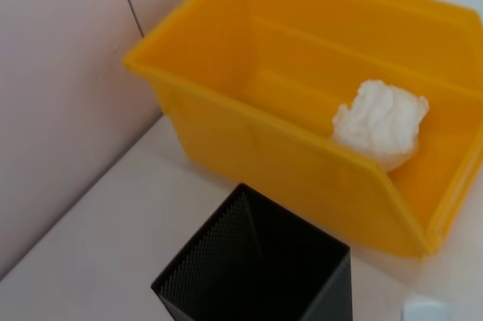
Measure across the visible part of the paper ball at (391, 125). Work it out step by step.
Actual size ≈ 5.2 cm
Edge pixels: (351, 104), (417, 140)
Size in pixels = √((417 - 351)² + (140 - 104)²) = 75 px
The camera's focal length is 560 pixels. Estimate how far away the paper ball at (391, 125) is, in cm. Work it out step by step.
Depth = focal length × actual size / size in pixels = 560 × 5.2 / 75 = 38.8 cm
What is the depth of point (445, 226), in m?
0.338
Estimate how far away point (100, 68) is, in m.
0.412
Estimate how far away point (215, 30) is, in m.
0.418
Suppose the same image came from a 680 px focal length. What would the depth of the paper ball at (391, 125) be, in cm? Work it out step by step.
Depth = focal length × actual size / size in pixels = 680 × 5.2 / 75 = 47.1 cm
